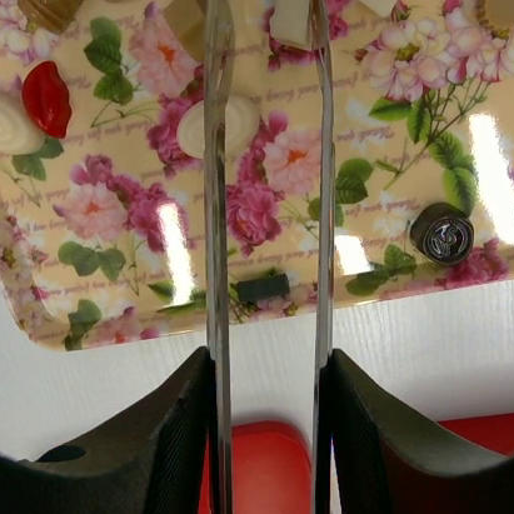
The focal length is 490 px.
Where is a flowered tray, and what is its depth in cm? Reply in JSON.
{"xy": [460, 113], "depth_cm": 21.7}
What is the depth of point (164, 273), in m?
0.258
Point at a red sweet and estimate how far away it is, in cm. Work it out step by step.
Position in the image: (46, 94)
Edges: (25, 109), (69, 94)
Span in the image = √((69 - 25)² + (109 - 94)²) = 46 px
True span ≈ 2.1 cm
Distance from the camera = focal length × true span / span in the image = 490 × 2.1 / 46 = 22.4 cm
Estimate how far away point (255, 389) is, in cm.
28.2
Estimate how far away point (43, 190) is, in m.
0.249
